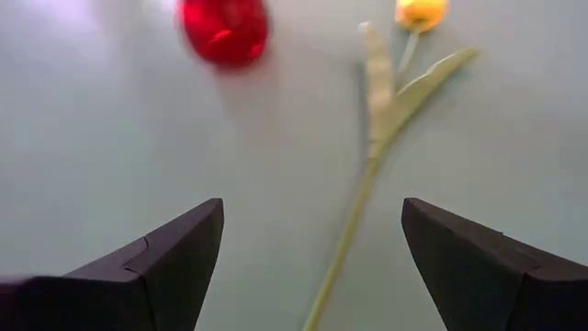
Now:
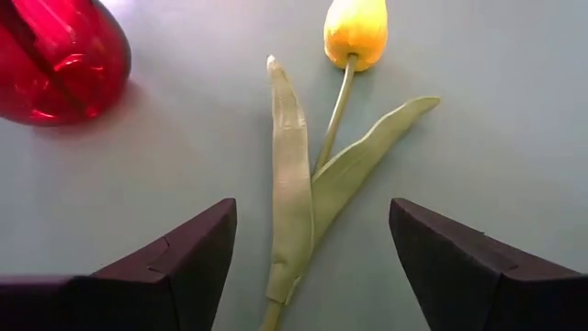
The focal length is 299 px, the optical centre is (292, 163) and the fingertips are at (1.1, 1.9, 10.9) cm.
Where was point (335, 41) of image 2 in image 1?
[405, 12]
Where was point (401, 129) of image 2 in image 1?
[451, 70]
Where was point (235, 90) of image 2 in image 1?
[334, 46]
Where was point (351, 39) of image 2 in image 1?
[417, 10]
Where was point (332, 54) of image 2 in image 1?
[402, 20]
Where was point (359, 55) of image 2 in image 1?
[423, 20]
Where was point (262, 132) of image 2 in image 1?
[353, 76]
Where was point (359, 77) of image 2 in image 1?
[421, 36]
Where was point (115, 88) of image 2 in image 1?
[259, 49]
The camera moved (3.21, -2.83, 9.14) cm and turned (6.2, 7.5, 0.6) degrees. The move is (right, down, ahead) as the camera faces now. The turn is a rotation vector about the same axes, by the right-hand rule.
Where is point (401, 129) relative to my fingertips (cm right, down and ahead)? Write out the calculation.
Match in image 1: (451, 70)
Lens distortion: small
Corrected for the turn = (451, 70) rotated by (-6.2, -7.5, -0.6) degrees = (400, 107)
Shift in y = 107 − 129 = -22 px
Pixels from centre = 107 − 163 = -56 px
Depth = (focal length × move down − pixels from centre × move ahead) / shift = (299 × (-2.83) − (-56) × 9.14) / (-22) = (-846.17 − (-511.84)) / (-22) = -334.33 / (-22) = 15.2 cm
Right of the camera = (x − centre x) × depth / focal length = (401 − 292) × 15.2 / 299 = 5.5 cm
Down from the camera = (y − centre y) × depth / focal length = (129 − 163) × 15.2 / 299 = -1.7 cm
From the fingertips = (right, down, depth) − fingertips = (5.5, -1.7, 15.2) − (1.1, 1.9, 10.9) = (4.4, -3.6, 4.3) cm
Between the fingers? no
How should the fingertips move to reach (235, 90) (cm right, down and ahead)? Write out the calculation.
Match in image 1: (334, 46)
Lens distortion: small
Corrected for the turn = (334, 46) rotated by (-6.2, -7.5, -0.6) degrees = (293, 83)
Shift in x = 293 − 235 = 58 px
Pixels from centre = 293 − 292 = 1 px
Depth = (focal length × move right − pixels from centre × move ahead) / shift = (299 × 3.21 − 1 × 9.14) / 58 = (959.79 − 9.14) / 58 = 950.65 / 58 = 16.4 cm
Right of the camera = (x − centre x) × depth / focal length = (235 − 292) × 16.4 / 299 = -3.1 cm
Down from the camera = (y − centre y) × depth / focal length = (90 − 163) × 16.4 / 299 = -4.0 cm
From the fingertips = (right, down, depth) − fingertips = (-3.1, -4.0, 16.4) − (1.1, 1.9, 10.9) = (-4.2, -5.9, 5.5) cm
Between the fingers? no
